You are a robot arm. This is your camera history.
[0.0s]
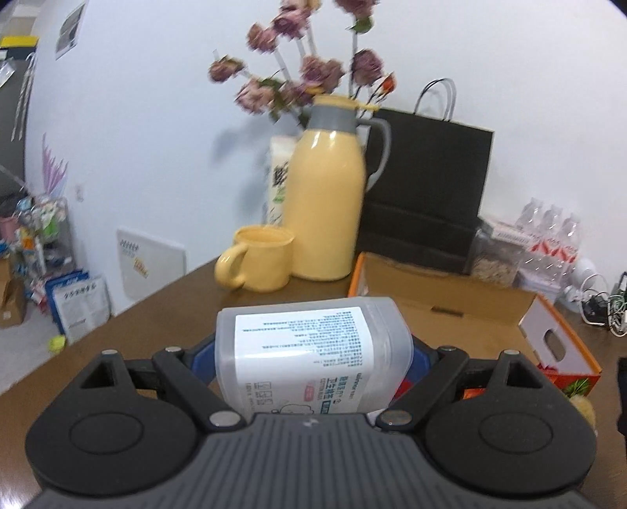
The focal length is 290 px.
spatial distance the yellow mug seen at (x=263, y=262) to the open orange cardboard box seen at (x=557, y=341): 45 centimeters.
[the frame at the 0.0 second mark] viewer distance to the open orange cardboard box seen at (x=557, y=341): 30 centimeters.
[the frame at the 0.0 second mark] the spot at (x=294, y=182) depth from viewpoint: 46 centimeters.
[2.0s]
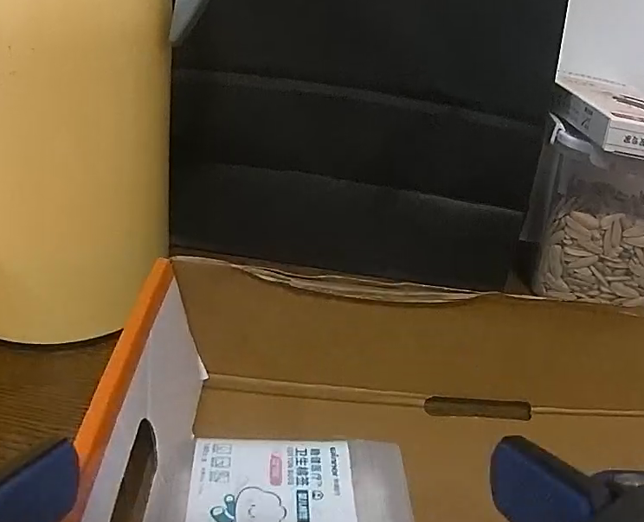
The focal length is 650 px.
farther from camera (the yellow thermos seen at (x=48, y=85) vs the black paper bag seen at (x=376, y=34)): The black paper bag.
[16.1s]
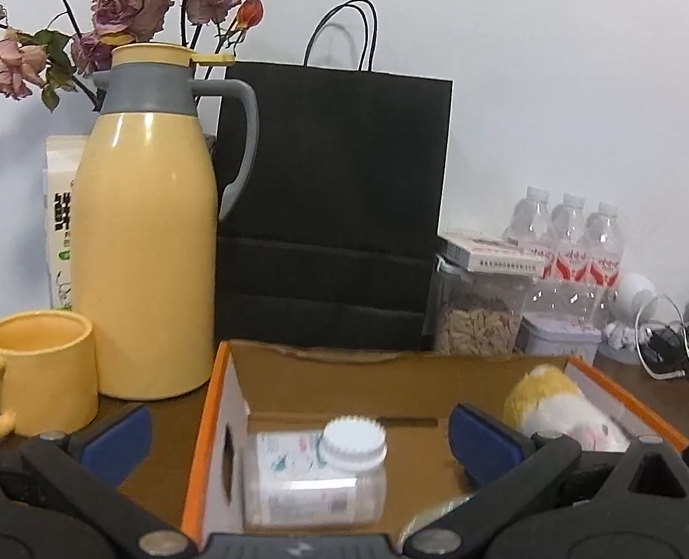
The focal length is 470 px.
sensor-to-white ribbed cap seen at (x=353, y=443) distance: 25 centimeters.
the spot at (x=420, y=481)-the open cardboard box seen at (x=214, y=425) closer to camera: The open cardboard box seen at (x=214, y=425).
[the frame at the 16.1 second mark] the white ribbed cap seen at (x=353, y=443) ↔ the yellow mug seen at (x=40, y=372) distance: 22 centimeters.
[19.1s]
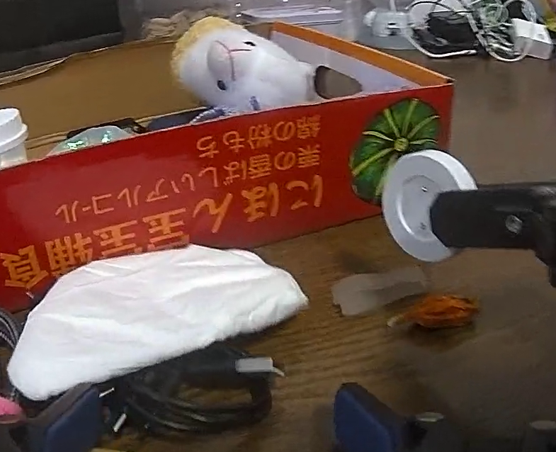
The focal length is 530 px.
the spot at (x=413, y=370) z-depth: 19 centimeters.
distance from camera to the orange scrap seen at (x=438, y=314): 20 centimeters.
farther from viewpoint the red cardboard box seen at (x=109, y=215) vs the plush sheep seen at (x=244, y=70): The plush sheep.
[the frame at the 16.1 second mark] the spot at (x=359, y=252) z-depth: 50 centimeters.
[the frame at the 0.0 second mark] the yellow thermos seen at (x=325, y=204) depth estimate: 45 centimeters.
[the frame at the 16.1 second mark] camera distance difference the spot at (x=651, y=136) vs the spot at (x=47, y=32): 21 centimeters.
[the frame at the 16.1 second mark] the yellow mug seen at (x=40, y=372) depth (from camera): 27 centimeters.
